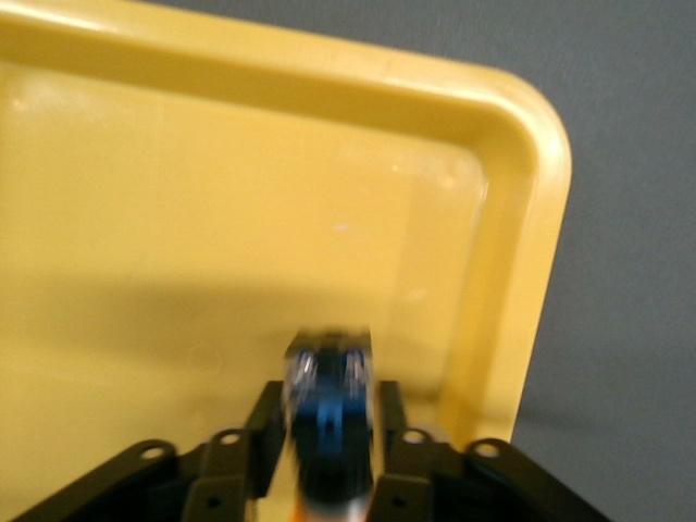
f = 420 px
Question: Depth of the spot at column 326, row 402 from the viewer? Answer in a sentence.
Answer: The camera is 13.0 cm from the spot at column 326, row 402.

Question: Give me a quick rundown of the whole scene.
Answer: A black gripper at the bottom of the frame is holding a small dark part with a blue section and clear bits on its sides. Behind it is a shallow yellow tray with rounded corners, resting on a plain dark grey surface. The held part is blurry and the tray looks empty in the visible area.

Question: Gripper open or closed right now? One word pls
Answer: Closed

Question: what's the real distance the spot at column 326, row 402 to the spot at column 497, row 78
Tell me briefly.
Answer: Roughly 12.8 cm.

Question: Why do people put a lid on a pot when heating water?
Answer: The lid traps heat and steam, so the water boils sooner.

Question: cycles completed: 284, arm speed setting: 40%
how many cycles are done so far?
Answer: 284 cycles have been completed.

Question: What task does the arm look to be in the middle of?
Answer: It looks like it's picking a small part from a yellow tray or placing it there.

